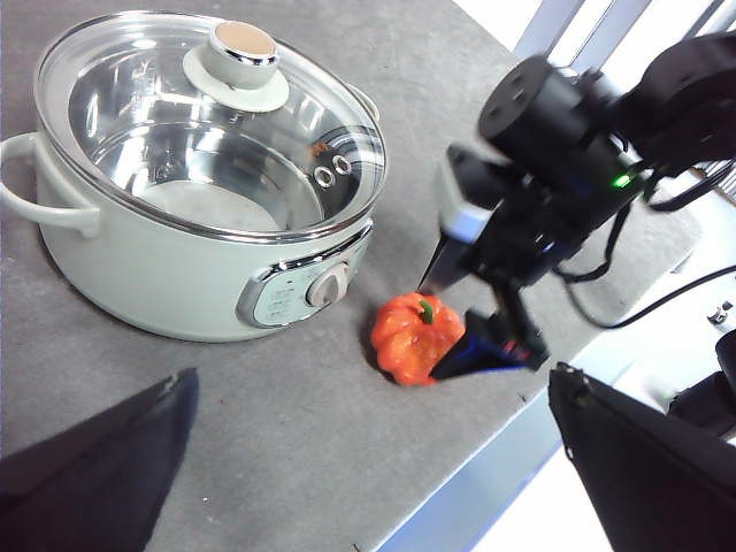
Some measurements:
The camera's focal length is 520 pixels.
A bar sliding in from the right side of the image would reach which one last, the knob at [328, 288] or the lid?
The lid
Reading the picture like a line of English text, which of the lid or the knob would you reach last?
The knob
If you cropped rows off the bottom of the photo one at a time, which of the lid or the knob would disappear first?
The knob
